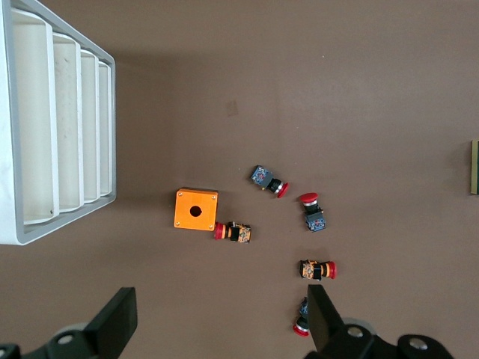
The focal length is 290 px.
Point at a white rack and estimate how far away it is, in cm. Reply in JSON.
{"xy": [50, 177], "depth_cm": 38.4}
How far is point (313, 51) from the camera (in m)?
0.587
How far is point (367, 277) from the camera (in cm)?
66.0
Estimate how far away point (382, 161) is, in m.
0.626
